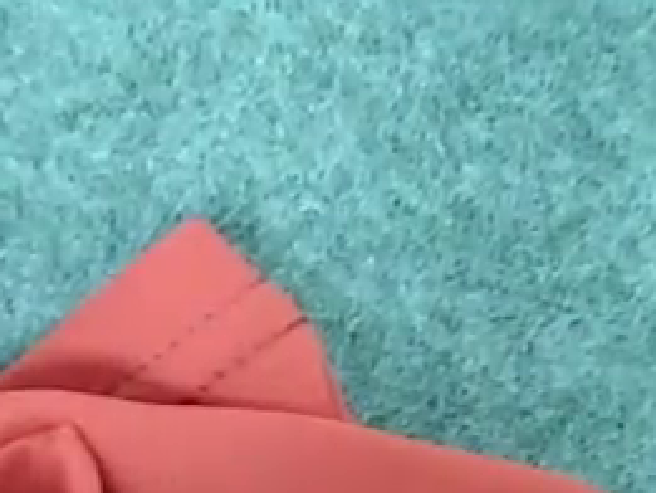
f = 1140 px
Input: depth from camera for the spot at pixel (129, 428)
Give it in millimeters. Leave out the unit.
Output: 127
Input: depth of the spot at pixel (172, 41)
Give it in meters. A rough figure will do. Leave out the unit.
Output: 0.14
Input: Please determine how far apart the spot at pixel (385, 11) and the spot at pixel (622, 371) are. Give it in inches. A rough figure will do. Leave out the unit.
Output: 2
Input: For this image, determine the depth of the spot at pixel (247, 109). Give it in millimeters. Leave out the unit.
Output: 147
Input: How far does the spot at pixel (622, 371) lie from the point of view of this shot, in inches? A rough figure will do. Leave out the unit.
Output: 6
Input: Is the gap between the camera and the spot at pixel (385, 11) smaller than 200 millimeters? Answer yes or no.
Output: yes
